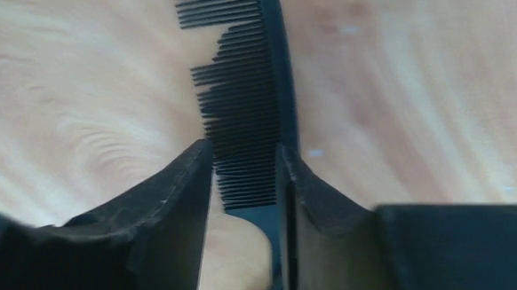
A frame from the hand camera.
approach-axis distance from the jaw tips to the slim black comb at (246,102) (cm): 1.1
